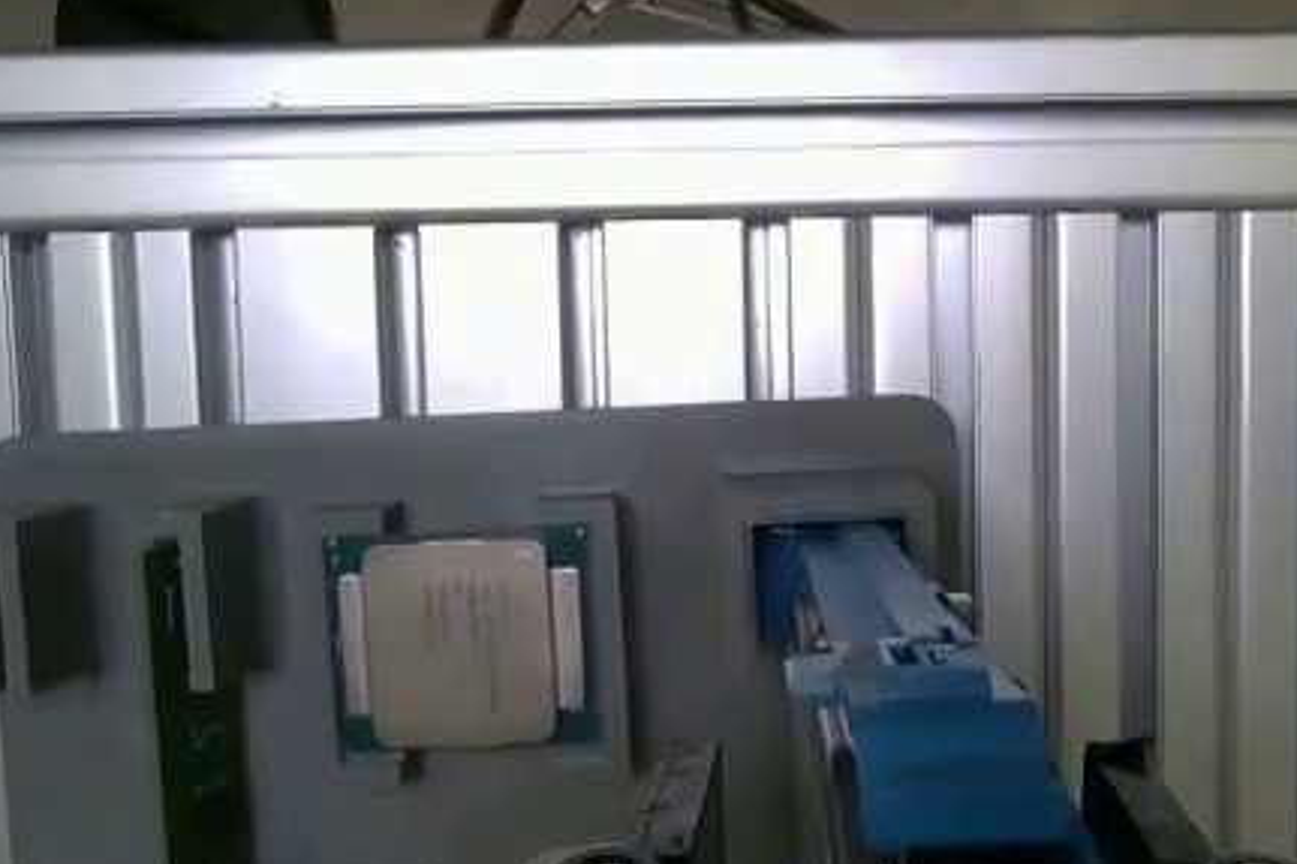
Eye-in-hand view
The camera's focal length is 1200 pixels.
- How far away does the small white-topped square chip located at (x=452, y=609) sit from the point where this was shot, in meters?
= 0.241
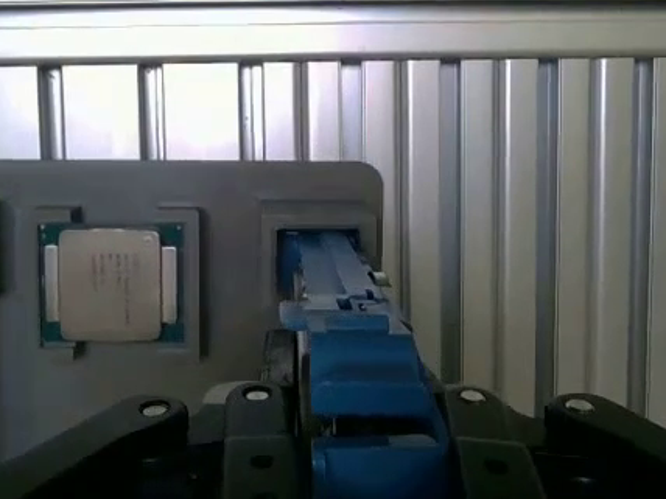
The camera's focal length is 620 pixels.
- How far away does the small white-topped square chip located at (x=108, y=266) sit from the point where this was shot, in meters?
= 0.230
